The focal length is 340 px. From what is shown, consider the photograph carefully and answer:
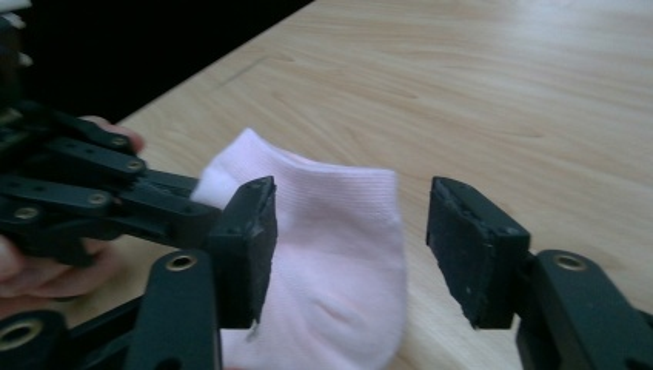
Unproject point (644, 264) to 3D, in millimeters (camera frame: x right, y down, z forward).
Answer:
(140, 35, 146)

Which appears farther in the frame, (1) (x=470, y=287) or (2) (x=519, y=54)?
(2) (x=519, y=54)

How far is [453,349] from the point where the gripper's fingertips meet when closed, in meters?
0.09

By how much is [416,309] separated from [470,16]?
0.31 m

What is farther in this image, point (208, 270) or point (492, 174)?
point (492, 174)

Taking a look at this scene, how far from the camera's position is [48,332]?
0.05m

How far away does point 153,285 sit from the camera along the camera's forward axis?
0.06 metres

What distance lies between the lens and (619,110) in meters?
0.20

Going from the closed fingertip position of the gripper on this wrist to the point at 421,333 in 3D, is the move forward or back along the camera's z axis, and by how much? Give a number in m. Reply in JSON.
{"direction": "forward", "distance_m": 0.042}

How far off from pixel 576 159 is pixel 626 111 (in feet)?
0.17

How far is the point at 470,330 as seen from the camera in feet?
0.49

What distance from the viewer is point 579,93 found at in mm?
224

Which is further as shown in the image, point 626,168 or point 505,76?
point 505,76

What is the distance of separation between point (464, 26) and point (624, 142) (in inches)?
7.62

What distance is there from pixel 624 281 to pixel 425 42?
26.1 centimetres

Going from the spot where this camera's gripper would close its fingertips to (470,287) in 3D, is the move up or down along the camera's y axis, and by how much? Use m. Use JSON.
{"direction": "down", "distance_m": 0.018}

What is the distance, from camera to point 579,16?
11.12 inches

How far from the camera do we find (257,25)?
605mm

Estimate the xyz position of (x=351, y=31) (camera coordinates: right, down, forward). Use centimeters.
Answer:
(3.1, -18.1, 39.5)

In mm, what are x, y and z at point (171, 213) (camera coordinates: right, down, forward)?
(-58, 11, 126)

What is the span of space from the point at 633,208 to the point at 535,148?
58mm

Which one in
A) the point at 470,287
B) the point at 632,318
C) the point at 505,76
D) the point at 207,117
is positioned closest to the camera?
the point at 632,318

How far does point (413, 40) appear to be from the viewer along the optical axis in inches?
13.33

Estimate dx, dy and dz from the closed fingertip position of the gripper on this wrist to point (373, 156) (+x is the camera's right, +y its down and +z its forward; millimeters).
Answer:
(26, -27, 130)

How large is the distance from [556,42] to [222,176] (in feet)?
0.94

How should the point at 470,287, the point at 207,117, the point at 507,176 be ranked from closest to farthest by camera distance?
the point at 470,287
the point at 507,176
the point at 207,117

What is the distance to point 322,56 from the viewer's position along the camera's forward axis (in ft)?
1.23
